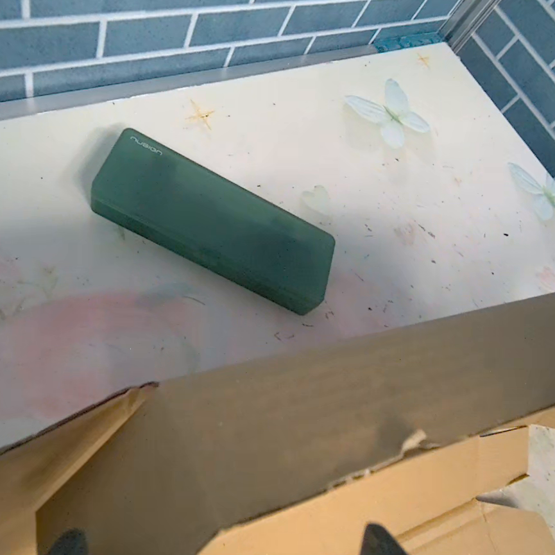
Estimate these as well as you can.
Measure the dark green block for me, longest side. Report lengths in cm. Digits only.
19.8
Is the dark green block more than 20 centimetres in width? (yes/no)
No.
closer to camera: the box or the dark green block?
box
